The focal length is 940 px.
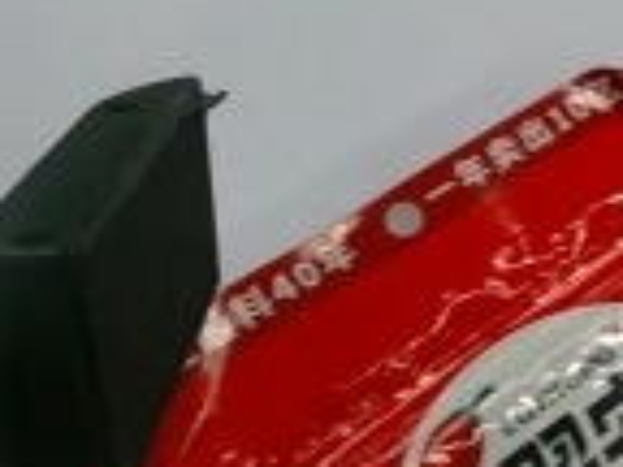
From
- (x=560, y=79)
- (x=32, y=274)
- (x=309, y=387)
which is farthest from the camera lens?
(x=560, y=79)

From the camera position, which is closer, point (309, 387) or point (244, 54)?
point (309, 387)

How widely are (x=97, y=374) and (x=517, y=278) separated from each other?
141mm

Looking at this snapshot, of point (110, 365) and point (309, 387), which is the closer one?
point (110, 365)

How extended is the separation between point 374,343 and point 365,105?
7.4 centimetres

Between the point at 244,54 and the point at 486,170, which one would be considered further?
the point at 244,54

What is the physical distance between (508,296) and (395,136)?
0.058 metres

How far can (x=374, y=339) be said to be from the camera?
19.8 centimetres

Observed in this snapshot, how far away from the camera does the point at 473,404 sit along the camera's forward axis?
19.5 centimetres

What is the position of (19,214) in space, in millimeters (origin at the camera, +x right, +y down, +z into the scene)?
(-23, -2, 79)

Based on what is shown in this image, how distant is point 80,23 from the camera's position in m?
0.271

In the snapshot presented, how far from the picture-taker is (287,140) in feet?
0.800

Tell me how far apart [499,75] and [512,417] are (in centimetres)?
9.7

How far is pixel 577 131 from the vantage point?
215 millimetres

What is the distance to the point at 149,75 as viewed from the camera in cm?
25.9

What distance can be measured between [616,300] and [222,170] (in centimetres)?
10.2

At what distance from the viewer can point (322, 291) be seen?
20.1 cm

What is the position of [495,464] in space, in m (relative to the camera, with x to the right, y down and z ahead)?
(0.038, 0.047, 0.190)

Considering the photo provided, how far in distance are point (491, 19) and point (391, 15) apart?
2.8 cm

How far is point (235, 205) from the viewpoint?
0.773ft

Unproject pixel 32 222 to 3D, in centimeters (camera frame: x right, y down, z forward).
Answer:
(-2.2, -0.1, 7.8)

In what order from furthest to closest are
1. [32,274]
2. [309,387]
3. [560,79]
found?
[560,79] → [309,387] → [32,274]

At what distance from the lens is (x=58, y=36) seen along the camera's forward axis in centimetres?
27.0
